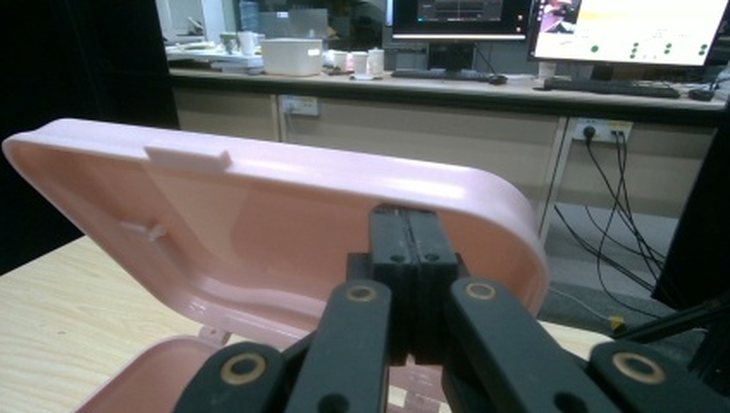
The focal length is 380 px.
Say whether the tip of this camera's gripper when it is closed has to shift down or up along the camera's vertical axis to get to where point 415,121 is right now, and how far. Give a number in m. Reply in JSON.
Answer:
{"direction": "up", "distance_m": 0.354}

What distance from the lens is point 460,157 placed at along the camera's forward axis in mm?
1533

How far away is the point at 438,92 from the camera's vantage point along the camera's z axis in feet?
3.404

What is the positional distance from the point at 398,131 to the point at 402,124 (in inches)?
1.29

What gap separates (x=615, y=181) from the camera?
1.340 m

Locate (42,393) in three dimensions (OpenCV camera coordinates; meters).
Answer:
(-0.313, 0.181, 0.361)

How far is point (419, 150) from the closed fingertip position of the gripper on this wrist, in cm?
149.7

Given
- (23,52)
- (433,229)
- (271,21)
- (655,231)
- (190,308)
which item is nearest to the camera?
(433,229)

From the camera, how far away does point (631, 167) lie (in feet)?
4.293

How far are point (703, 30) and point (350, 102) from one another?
4.155 feet

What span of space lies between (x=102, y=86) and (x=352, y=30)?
3.324 meters

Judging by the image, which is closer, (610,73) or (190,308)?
(190,308)

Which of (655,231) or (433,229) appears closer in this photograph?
(433,229)

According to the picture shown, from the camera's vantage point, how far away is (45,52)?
1.172 metres

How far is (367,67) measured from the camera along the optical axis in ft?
5.478

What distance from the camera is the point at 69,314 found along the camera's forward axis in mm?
459

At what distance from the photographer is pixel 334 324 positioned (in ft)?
0.203

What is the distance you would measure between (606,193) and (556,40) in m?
0.618

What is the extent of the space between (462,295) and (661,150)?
1.555 metres

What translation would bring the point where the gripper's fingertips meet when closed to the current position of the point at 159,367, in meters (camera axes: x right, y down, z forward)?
(-0.147, 0.102, 0.138)

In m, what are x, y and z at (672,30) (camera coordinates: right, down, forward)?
(1.082, -0.622, 1.306)

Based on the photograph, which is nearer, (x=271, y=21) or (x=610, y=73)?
(x=610, y=73)

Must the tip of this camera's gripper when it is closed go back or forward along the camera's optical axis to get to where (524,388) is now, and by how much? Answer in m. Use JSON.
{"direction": "back", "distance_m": 0.064}

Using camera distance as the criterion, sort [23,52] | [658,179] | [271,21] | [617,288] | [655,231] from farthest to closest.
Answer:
[271,21] → [655,231] → [617,288] → [658,179] → [23,52]

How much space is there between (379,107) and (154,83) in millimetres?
827

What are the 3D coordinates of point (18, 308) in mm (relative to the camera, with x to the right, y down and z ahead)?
(-434, 128, 466)

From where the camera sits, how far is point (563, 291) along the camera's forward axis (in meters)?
1.451
